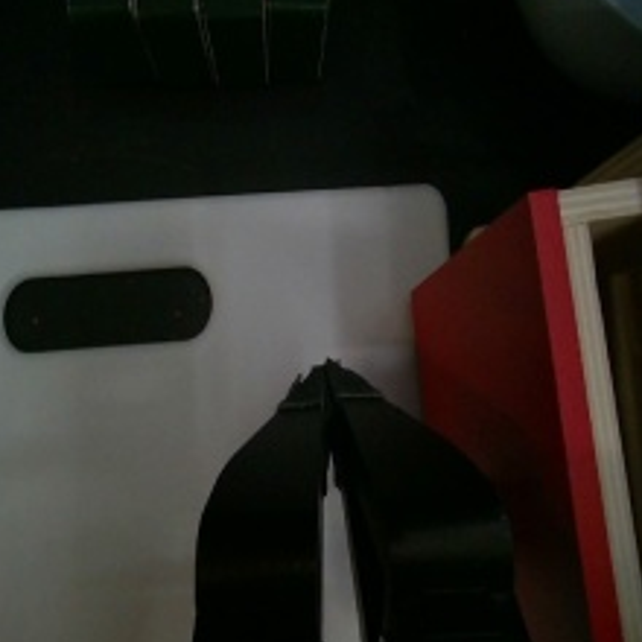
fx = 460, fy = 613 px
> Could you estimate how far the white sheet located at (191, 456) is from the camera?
About 17.4 centimetres from the camera.
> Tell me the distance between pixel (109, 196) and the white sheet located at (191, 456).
Roughly 8.7 centimetres in a straight line.
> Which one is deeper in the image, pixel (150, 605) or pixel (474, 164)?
I think pixel (474, 164).
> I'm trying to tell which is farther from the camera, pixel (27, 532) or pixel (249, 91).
The more distant is pixel (249, 91).
